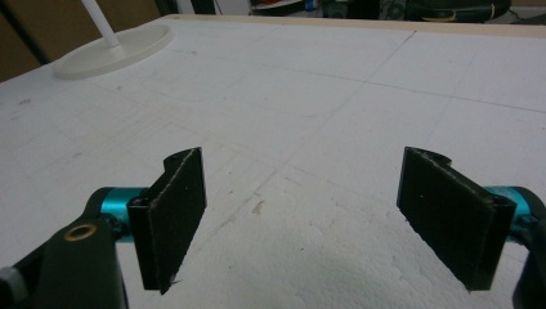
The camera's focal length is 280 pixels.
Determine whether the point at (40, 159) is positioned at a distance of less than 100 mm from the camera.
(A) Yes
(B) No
(B) No
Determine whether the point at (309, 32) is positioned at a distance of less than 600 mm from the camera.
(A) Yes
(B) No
(A) Yes
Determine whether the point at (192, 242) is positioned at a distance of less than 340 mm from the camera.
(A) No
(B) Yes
(B) Yes
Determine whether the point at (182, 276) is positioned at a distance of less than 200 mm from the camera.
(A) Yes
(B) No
(A) Yes
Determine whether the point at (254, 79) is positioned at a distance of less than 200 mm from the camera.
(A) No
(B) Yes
(A) No
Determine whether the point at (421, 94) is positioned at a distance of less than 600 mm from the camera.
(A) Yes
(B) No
(A) Yes
